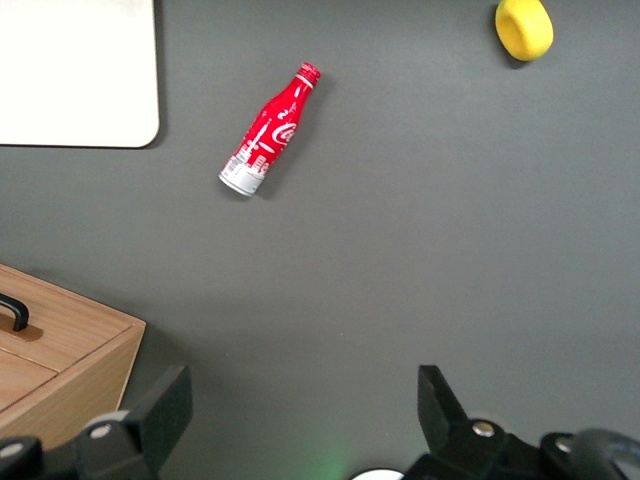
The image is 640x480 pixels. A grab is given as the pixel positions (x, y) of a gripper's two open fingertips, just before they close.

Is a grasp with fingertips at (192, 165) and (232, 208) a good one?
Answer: No

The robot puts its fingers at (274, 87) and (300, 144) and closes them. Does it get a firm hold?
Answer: Yes

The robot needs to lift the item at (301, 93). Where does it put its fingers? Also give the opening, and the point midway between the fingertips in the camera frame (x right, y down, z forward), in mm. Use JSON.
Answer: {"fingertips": [[252, 114], [297, 144]], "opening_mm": 72, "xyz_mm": [-68, -151, 523]}

